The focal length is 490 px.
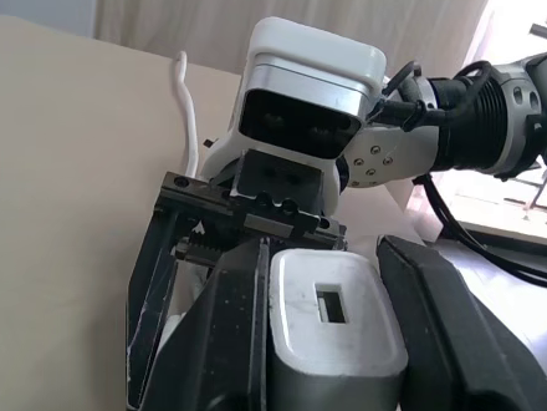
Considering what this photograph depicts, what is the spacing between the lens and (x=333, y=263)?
0.306 ft

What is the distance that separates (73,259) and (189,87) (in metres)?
0.339

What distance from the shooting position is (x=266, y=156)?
201 mm

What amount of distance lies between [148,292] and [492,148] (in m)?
0.222

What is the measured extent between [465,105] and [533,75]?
5.1 cm

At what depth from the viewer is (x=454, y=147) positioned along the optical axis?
0.297 m

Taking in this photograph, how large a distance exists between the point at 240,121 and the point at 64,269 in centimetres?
11.7

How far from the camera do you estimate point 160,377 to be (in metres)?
0.062

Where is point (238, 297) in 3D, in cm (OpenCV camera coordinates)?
(-0.5, 1.4, 7.4)

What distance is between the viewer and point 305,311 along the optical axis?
8.1 centimetres

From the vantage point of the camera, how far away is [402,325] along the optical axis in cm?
7.8

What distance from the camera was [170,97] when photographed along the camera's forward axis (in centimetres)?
50.0

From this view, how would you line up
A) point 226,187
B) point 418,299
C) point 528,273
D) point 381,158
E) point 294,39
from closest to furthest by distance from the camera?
point 418,299 → point 294,39 → point 226,187 → point 381,158 → point 528,273

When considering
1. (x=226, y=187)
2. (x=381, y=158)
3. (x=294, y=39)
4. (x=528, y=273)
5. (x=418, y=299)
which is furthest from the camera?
(x=528, y=273)

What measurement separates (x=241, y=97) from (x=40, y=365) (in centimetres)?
12.2

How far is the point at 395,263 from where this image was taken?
0.282 feet

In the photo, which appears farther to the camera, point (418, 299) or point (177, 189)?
point (177, 189)

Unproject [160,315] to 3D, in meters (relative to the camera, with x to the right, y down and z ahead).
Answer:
(-0.037, 0.037, 0.164)

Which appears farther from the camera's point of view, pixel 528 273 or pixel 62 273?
pixel 528 273

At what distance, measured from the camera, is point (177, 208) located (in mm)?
187

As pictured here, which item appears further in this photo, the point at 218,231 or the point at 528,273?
the point at 528,273

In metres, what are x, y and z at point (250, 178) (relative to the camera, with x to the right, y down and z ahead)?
(-0.009, -0.010, 0.193)

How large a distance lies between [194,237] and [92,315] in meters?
0.057
